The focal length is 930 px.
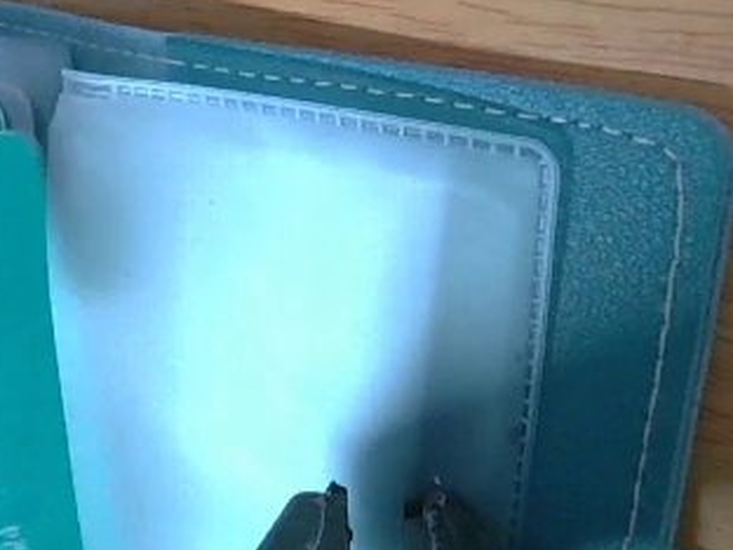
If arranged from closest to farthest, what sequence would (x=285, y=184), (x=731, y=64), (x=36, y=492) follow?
(x=731, y=64) < (x=285, y=184) < (x=36, y=492)

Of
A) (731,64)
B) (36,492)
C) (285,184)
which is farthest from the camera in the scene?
(36,492)

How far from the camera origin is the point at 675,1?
0.232ft

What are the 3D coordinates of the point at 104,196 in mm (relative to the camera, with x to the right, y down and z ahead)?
(-29, -9, 103)

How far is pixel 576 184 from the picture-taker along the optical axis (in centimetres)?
7.6

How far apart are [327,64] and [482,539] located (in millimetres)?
46

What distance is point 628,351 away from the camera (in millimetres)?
79

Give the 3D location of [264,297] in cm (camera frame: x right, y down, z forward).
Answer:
(-1.1, 0.2, 9.6)

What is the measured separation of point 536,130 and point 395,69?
1.5 centimetres

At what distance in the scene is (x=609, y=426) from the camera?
0.267ft

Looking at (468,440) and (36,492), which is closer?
(468,440)

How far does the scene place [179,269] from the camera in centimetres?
10.1

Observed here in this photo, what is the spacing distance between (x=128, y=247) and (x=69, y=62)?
0.074 ft

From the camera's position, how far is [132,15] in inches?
4.18

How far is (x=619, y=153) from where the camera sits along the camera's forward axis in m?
0.074

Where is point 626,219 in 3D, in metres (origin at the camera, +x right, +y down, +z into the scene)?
(0.021, -0.005, 0.075)

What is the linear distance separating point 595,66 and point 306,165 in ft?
0.094

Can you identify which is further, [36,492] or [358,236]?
[36,492]

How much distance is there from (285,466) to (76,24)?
0.056 metres

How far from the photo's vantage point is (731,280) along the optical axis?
75mm

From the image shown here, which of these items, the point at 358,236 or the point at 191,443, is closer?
the point at 358,236

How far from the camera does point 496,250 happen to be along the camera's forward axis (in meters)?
0.082
